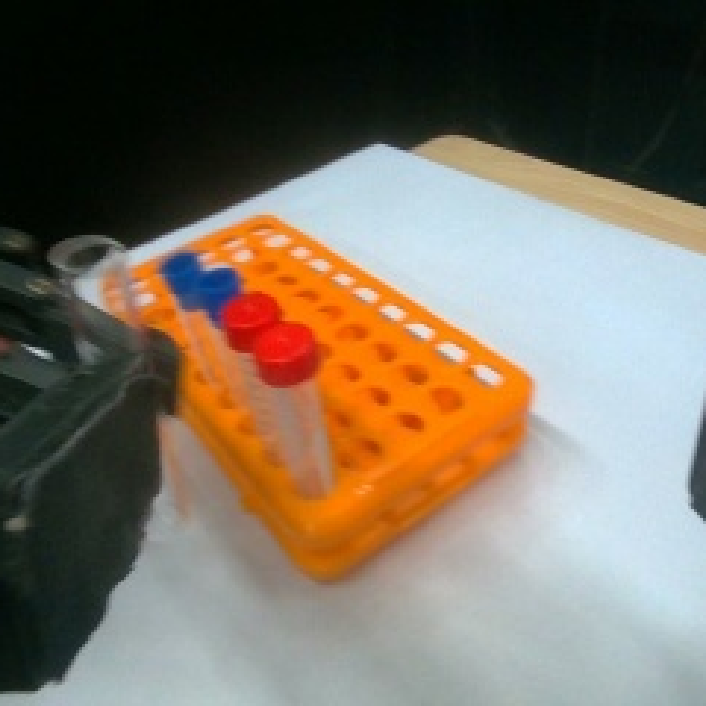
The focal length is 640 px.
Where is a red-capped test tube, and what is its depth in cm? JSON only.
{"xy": [286, 345], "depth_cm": 19.5}
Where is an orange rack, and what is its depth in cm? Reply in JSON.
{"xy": [425, 395], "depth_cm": 27.9}
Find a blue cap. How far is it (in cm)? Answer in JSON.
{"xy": [222, 277], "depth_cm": 22.8}
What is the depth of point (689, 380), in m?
0.331
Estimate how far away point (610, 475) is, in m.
0.292
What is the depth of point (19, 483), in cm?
6.2
